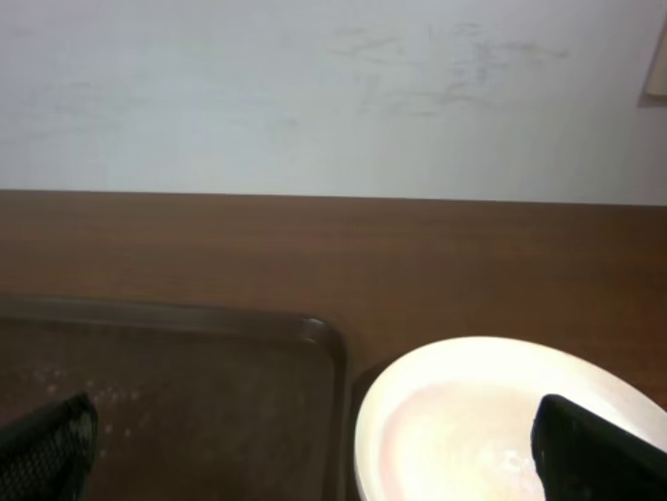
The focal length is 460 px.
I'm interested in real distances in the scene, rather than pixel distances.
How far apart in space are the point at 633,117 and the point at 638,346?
1.094ft

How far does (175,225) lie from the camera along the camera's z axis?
1.825ft

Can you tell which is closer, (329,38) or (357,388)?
(357,388)

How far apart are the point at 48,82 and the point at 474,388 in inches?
24.08

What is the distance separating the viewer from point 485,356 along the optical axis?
32.5 centimetres

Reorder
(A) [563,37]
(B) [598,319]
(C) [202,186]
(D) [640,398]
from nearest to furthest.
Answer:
(D) [640,398]
(B) [598,319]
(A) [563,37]
(C) [202,186]

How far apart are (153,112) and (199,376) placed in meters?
0.395

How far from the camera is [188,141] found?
1.980 feet

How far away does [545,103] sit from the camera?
0.569 m

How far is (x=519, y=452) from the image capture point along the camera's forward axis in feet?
0.933

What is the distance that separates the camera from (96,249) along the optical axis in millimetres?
500

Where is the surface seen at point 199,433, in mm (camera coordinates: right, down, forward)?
(-86, 118, 289)

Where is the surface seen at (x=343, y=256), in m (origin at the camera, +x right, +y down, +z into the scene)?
(0.010, 0.006, 0.496)

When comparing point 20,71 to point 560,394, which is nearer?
point 560,394

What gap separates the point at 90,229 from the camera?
54.2cm

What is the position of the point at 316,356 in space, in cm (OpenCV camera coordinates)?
(-1.4, 8.2, 35.5)

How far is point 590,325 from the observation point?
39.8 centimetres

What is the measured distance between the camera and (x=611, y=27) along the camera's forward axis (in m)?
0.525

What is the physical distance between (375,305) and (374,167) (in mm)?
255

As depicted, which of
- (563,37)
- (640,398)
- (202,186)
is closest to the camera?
(640,398)

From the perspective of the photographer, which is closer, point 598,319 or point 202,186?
point 598,319

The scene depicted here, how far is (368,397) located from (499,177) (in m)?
0.430

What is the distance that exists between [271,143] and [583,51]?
38.7 centimetres
